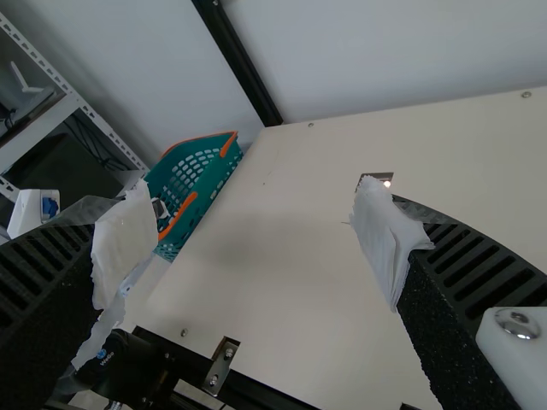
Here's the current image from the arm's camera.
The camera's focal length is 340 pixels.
Say how far pixel x=167, y=280 is from pixel x=273, y=253. (in metres) Round it. Number only.
0.25
Pixel x=254, y=178 and pixel x=444, y=26: which one is nearer to the camera?
pixel x=444, y=26
Find the distance between pixel x=167, y=280 and the camera. (in metres) Round it. Number only.
0.70
Compute the depth of pixel x=408, y=53 in camera coordinates. (in metres) Round it. Number only.
0.67
Along the viewing direction, how far away is pixel x=366, y=60? (in metres) Round it. Number only.
0.72
